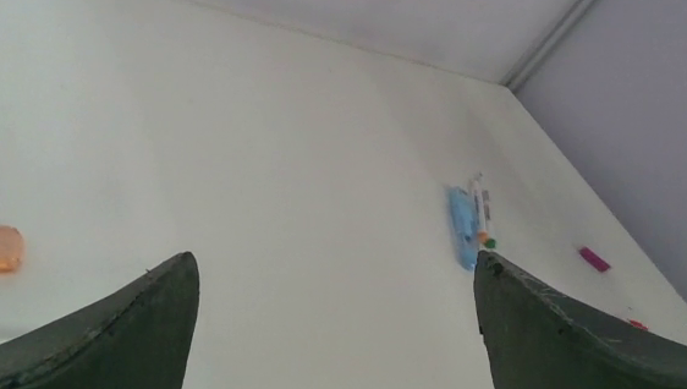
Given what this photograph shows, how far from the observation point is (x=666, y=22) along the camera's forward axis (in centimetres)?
81.8

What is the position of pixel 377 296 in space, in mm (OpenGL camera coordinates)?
(27, -83, -425)

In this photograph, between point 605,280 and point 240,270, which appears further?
point 605,280

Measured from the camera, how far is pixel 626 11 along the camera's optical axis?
0.86 metres

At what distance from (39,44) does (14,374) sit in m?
0.43

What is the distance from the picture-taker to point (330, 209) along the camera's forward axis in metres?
0.47

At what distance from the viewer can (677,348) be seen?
82 millimetres

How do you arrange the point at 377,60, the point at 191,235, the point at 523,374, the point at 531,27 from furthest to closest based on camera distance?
the point at 531,27 > the point at 377,60 > the point at 191,235 > the point at 523,374

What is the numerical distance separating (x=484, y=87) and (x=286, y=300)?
647 mm

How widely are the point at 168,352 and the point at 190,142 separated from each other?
33.6 cm

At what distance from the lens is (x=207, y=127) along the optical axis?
1.501 ft

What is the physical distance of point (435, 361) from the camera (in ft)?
1.34

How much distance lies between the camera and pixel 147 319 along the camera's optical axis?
0.352 ft

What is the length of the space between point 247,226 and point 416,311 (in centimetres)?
15.6

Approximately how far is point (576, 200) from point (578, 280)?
7.77 inches

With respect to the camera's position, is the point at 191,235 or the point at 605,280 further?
the point at 605,280

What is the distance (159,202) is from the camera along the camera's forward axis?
1.235 ft

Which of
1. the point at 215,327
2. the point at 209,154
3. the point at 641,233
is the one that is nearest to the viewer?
the point at 215,327

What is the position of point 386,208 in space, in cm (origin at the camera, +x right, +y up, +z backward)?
(4.2, -1.4, -51.4)

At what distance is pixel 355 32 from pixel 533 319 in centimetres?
69.5

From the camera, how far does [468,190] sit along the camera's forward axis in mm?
623

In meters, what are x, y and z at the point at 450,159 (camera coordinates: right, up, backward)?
(0.133, 0.043, -0.654)

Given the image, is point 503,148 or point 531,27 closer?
point 503,148
